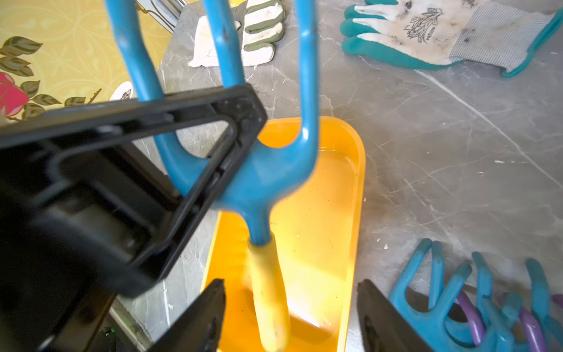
gripper pushed 10 centimetres where it points... still short of the teal glove at (425, 34)? (Y/N)
Y.
Distance and direction, both horizontal and vertical, from the gripper's aim to the teal glove at (425, 34)? (Unit: centimetres)
Right 16.7 centimetres / up 12.5 centimetres.
